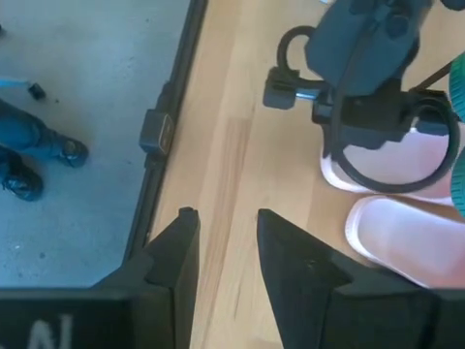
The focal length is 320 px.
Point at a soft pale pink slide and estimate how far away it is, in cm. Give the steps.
Position in the image: (407, 238)
Edge pixels: (401, 275), (422, 210)
Span in pixels = sqrt((422 - 401)**2 + (275 - 210)**2) = 68 px
Physical span ~ 8.3 cm
Depth = focal length * physical span / span in pixels = 320 * 8.3 / 68 = 39.1 cm
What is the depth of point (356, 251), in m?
0.385
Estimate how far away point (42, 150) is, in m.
1.108
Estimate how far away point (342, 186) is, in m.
0.399
